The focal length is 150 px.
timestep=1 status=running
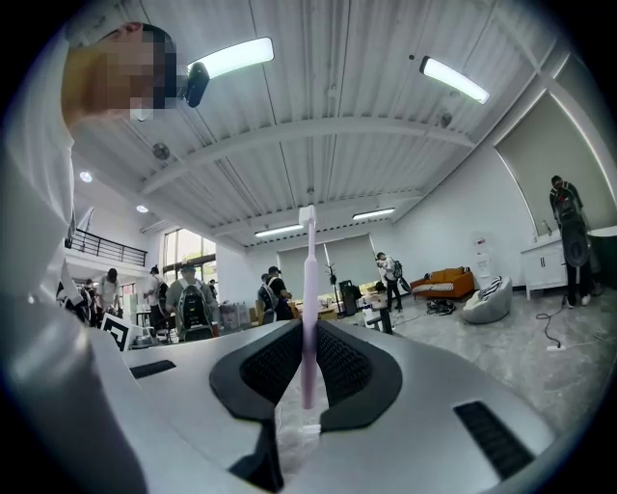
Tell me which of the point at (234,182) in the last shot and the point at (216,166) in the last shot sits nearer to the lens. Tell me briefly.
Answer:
The point at (216,166) in the last shot.
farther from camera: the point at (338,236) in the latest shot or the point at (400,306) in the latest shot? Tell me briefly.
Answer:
The point at (338,236) in the latest shot is the farther one.
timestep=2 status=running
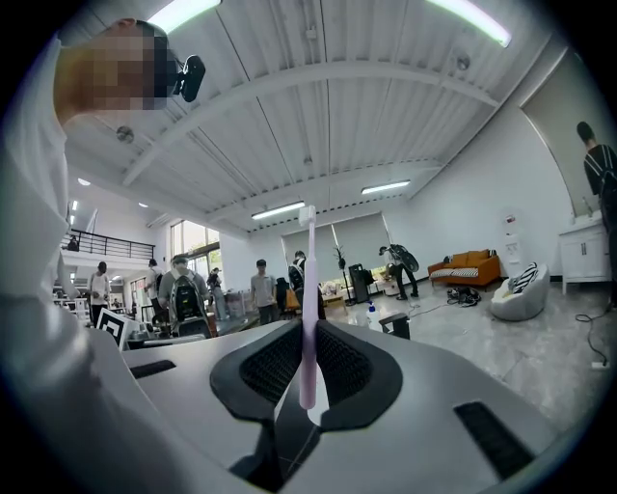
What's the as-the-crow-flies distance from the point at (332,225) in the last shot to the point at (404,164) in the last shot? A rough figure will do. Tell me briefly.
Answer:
About 2.7 meters, straight-line.
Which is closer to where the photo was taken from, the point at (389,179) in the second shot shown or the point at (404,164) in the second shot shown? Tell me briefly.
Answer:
Looks like the point at (404,164) in the second shot shown.
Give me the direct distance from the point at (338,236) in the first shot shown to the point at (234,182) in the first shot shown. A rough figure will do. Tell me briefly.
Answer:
Close to 3.8 meters.
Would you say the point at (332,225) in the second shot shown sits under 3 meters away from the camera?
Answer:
no
